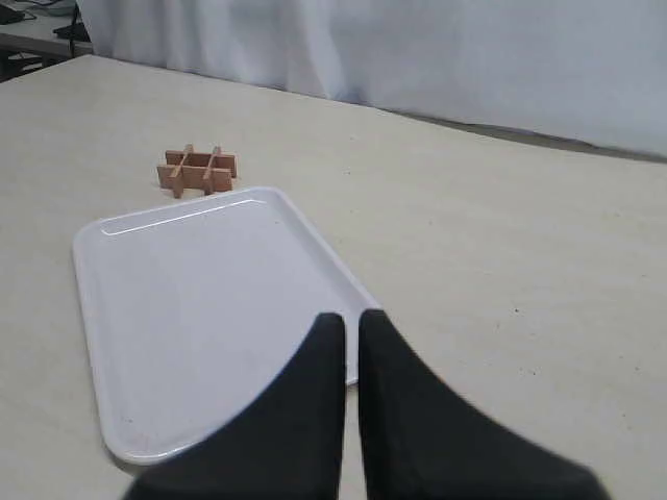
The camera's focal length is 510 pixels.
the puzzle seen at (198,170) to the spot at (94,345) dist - 230 millimeters
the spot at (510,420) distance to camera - 317 millimeters
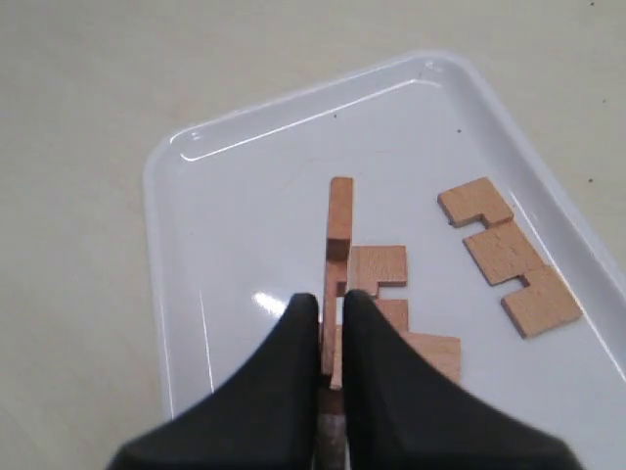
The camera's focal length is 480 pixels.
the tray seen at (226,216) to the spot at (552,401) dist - 169 millimeters
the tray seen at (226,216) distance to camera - 256 millimeters
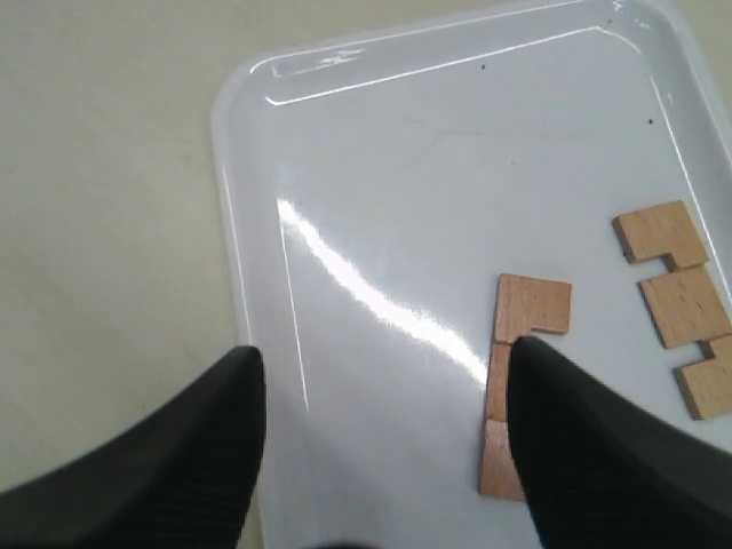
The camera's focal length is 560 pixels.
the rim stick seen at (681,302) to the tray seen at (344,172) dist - 134 millimeters
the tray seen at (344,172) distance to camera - 227 millimeters
